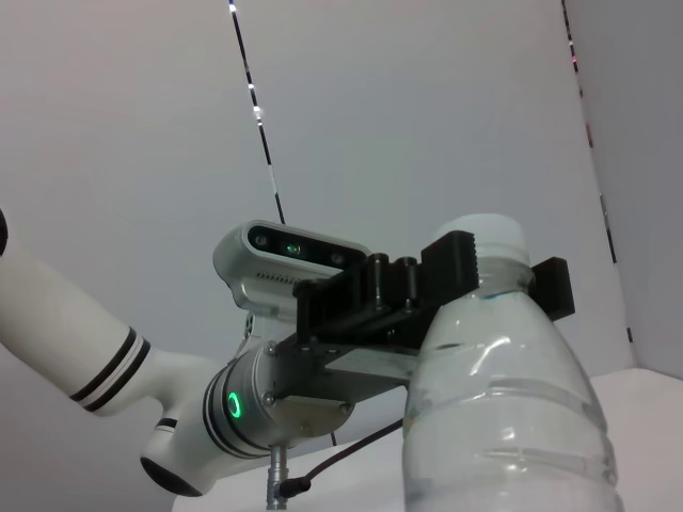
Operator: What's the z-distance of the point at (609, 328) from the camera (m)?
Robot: 0.832 m.
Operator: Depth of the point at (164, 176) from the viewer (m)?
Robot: 0.762 m.
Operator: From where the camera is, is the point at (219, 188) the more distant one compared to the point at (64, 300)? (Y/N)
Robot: Y.
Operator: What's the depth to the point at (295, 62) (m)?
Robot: 0.774 m.
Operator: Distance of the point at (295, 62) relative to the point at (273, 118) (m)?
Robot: 0.072 m.
